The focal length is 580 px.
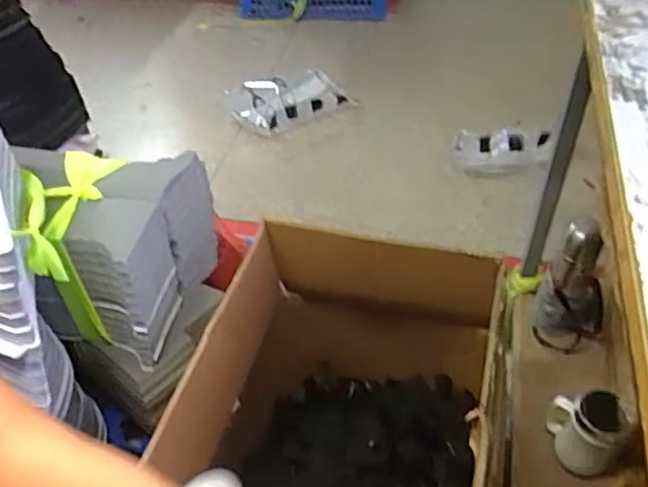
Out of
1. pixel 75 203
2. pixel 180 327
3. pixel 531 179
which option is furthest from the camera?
pixel 531 179

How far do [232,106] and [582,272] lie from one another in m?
1.236

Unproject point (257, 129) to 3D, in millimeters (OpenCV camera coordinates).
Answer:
(-200, -345, 1772)

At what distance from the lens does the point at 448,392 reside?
1020 mm

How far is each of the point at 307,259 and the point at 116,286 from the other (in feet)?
0.864

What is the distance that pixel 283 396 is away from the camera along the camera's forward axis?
114.0cm

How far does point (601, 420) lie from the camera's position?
31.53 inches

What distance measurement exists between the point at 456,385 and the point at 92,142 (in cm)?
85.7

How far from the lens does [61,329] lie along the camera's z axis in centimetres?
89.3

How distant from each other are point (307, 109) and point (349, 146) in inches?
8.11

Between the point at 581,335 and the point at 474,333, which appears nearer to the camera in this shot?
the point at 474,333

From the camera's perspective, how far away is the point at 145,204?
823 millimetres

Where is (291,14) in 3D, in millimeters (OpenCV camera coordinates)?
(-128, -906, 2319)

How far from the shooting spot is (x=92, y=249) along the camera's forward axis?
0.767 m

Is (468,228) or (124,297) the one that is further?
(468,228)

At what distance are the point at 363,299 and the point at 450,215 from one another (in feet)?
2.666

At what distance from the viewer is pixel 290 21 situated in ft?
7.550

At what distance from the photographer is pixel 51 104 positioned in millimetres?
1063

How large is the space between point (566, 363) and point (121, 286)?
737 mm

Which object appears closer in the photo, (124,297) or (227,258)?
(124,297)

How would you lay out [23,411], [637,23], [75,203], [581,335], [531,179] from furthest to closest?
[531,179] > [581,335] > [75,203] > [637,23] > [23,411]

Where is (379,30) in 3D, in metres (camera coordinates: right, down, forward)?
(0.202, -0.777, 2.140)

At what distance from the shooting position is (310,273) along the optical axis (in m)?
0.871
